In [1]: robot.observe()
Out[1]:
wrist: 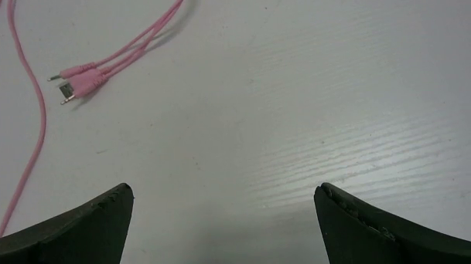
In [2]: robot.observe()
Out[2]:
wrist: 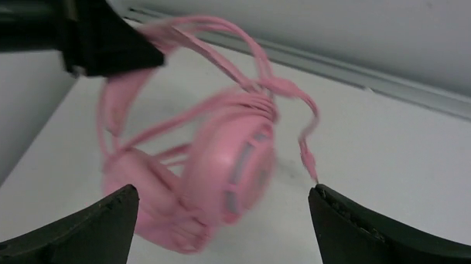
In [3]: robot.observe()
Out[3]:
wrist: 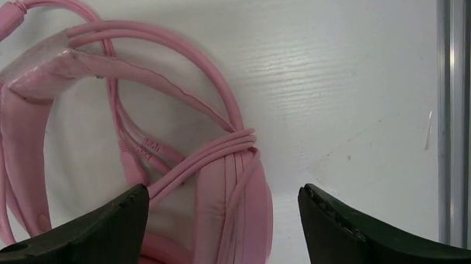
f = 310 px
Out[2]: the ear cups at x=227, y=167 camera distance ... 0.208m.
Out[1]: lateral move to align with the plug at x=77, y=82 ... 0.141m left.
